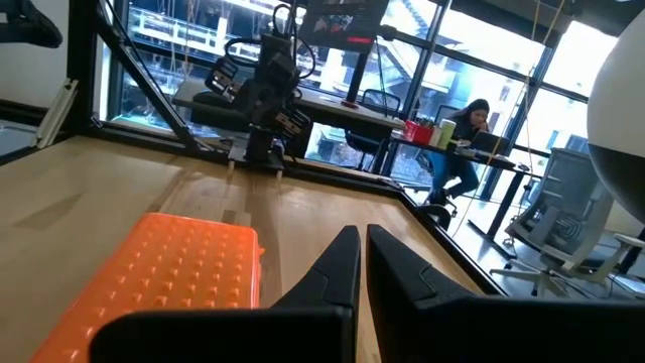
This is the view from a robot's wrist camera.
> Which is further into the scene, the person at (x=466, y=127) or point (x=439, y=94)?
Point (x=439, y=94).
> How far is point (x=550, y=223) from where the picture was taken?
Approximately 2.12 m.
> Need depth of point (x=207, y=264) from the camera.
Approximately 0.29 m.
